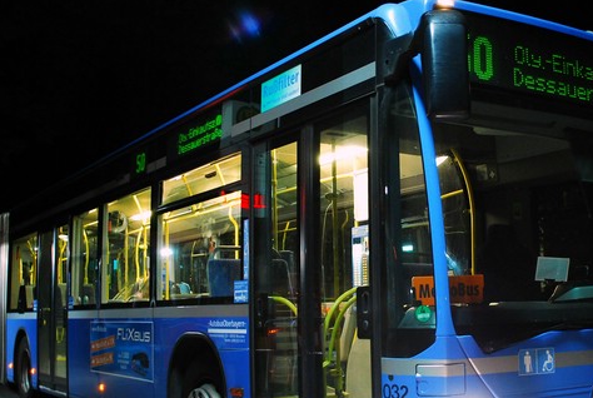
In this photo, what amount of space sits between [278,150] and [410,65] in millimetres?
1732

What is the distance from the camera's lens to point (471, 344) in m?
4.51

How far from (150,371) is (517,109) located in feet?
15.9

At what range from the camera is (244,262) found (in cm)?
655

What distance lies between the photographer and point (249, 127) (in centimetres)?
673

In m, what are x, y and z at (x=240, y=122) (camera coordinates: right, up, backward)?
(-0.47, 0.65, -6.89)

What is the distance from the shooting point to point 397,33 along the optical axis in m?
5.05

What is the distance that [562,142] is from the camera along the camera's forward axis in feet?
17.4

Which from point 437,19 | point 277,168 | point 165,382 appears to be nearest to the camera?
point 437,19

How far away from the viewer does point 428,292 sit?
15.1ft

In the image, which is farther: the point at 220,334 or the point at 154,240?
the point at 154,240

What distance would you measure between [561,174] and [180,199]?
3.88 m

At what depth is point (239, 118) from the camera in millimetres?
6928

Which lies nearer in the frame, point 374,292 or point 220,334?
point 374,292

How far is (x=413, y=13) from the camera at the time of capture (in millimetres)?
5082

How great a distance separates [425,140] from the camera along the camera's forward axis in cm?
473

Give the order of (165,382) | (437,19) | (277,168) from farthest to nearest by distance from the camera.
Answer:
(165,382)
(277,168)
(437,19)

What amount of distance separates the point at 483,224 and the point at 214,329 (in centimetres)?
281

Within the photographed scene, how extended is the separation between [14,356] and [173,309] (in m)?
7.11

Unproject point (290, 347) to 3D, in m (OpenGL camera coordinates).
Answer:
(-0.04, -1.10, -5.90)

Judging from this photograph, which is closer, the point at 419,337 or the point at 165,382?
the point at 419,337

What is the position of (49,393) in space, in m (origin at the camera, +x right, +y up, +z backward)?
(-3.60, -2.84, -11.72)

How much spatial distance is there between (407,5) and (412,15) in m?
0.11
